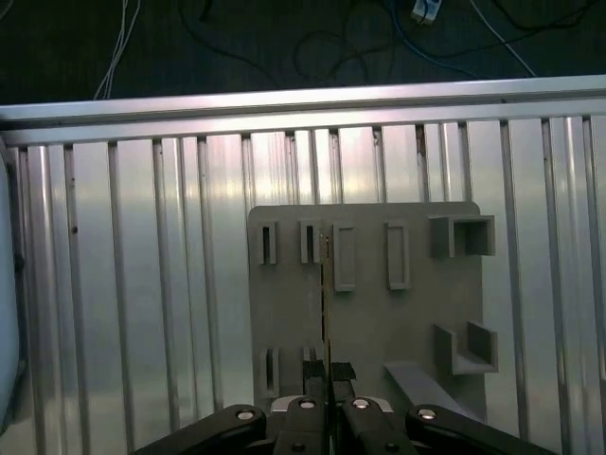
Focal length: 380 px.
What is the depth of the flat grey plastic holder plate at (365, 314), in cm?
33.9
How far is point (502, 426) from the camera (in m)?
0.341
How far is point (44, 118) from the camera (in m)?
0.329
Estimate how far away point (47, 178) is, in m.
0.333
